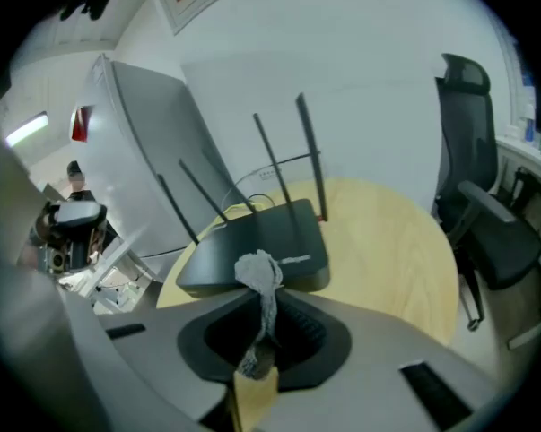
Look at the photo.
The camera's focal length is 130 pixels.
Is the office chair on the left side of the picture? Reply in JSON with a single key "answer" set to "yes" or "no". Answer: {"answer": "no"}
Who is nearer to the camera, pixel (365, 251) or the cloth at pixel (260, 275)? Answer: The nearer one is the cloth at pixel (260, 275).
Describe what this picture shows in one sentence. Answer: A gripper holds a crumpled grey cloth in front of a black router with several antennas on a round light wood table, with a grey fridge-like cabinet and a black office chair in the room.
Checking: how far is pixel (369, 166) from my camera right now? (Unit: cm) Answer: The depth is 42.2 cm.
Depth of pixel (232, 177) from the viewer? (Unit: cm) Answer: It's 61.9 cm away.
